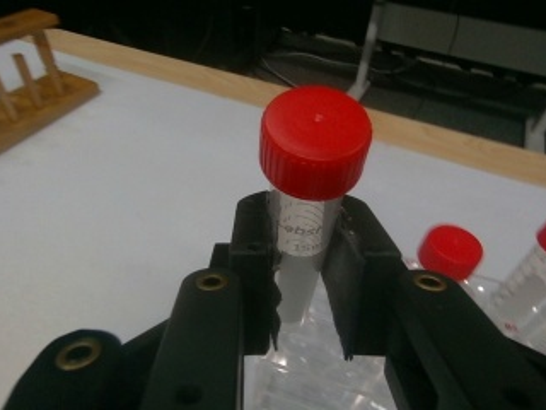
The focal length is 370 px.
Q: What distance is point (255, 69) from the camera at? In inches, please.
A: 72.6 in
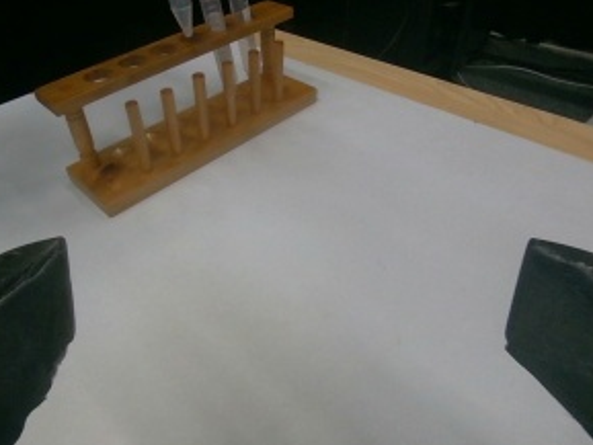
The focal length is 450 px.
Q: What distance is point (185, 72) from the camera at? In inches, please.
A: 20.0 in
